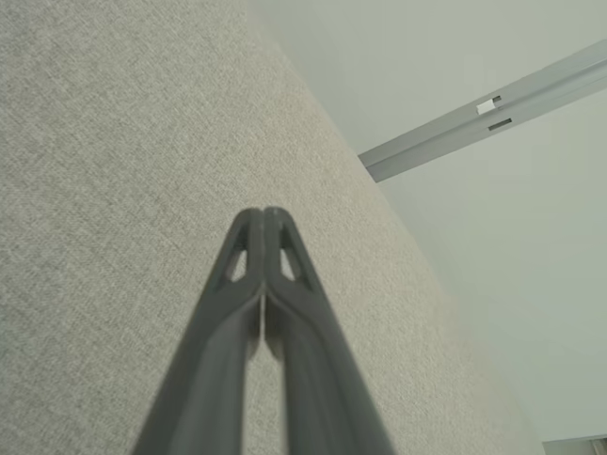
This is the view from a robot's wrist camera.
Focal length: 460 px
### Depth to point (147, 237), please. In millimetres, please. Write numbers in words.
One hundred eighty-eight millimetres

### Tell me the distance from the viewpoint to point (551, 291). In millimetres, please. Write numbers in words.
Nine hundred eighty-nine millimetres

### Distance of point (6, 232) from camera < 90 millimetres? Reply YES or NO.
NO

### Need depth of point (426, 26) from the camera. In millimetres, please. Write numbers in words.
Six hundred seventy millimetres

